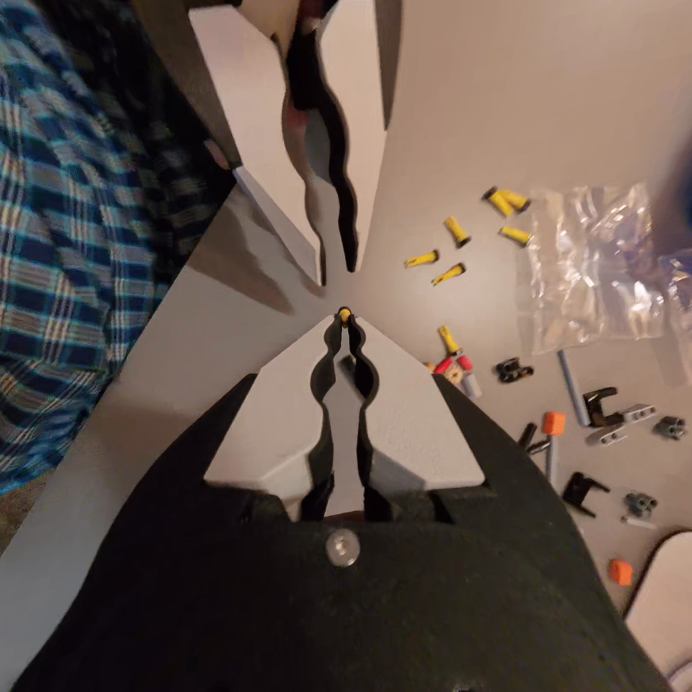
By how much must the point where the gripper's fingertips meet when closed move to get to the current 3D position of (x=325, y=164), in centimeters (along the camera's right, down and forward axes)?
(-1.4, -10.6, 4.1)

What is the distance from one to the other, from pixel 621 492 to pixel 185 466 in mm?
289

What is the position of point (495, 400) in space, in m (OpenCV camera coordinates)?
(0.106, 0.039, 0.207)

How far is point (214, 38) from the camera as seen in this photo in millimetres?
91

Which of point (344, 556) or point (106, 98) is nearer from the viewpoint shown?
point (344, 556)

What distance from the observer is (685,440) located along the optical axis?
0.699 feet

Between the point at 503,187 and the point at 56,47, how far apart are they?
286mm

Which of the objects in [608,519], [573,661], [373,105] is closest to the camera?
[573,661]

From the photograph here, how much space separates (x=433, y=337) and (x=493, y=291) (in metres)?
0.05

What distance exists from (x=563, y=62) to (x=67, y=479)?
445mm

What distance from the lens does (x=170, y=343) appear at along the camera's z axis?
0.639ft

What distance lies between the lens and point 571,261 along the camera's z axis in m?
0.20

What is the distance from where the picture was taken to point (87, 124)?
0.563 ft

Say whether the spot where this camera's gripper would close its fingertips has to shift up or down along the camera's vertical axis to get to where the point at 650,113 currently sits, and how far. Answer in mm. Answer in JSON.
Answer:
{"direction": "up", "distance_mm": 153}

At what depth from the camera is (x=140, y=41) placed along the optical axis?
0.22 meters

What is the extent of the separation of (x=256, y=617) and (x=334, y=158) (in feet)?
0.52

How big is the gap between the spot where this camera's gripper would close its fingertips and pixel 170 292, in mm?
128

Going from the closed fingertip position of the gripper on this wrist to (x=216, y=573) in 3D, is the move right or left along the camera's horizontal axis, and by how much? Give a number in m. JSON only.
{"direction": "left", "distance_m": 0.021}

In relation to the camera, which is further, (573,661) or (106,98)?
(106,98)

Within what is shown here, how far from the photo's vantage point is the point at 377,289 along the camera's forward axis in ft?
0.66

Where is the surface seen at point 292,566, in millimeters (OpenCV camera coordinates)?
(-9, 36, 47)

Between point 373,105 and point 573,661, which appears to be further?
point 373,105

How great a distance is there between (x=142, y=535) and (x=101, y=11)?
340 mm

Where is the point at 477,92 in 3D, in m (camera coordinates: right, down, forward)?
(0.092, -0.178, 0.204)

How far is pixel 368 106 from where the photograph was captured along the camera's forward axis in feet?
0.40

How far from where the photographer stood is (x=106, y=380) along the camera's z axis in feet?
0.61

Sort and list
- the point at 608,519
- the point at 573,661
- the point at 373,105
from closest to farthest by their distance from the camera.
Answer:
the point at 573,661 → the point at 373,105 → the point at 608,519
